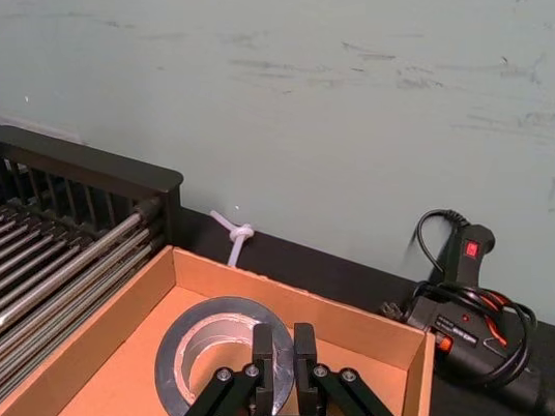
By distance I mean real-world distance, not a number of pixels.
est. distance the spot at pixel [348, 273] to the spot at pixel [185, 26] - 10.2 inches
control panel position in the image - not in view
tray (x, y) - [132, 370]
